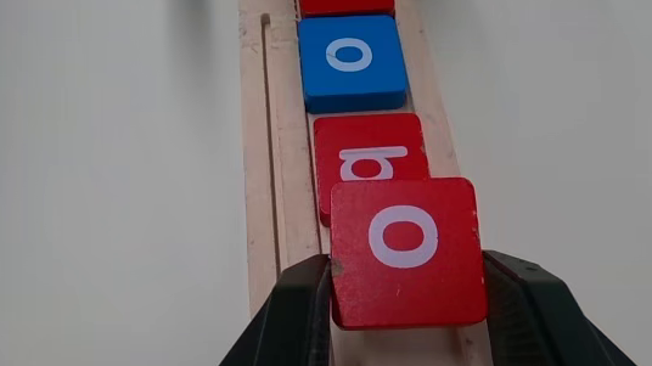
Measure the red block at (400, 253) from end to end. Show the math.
Real span ≈ 2.9 cm
Opposite edges: (332, 256), (481, 250)
Span in pixels = √((481 - 332)² + (256 - 250)²) = 149 px
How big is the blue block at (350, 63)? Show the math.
Real span ≈ 2.9 cm
Opposite edges: (300, 66), (403, 60)
Span in pixels = √((403 - 300)² + (66 - 60)²) = 103 px
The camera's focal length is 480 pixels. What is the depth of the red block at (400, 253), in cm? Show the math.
Distance = focal length × real span / span in pixels = 480 × 2.9 / 149 = 9.3 cm
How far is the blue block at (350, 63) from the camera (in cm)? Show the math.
Distance = focal length × real span / span in pixels = 480 × 2.9 / 103 = 13.5 cm
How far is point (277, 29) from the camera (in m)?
0.150
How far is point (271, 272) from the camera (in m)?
0.121
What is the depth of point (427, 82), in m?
0.148
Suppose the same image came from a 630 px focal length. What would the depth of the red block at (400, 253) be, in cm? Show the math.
Distance = focal length × real span / span in pixels = 630 × 2.9 / 149 = 12.3 cm
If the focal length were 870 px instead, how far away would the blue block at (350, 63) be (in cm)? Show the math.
Distance = focal length × real span / span in pixels = 870 × 2.9 / 103 = 24.5 cm
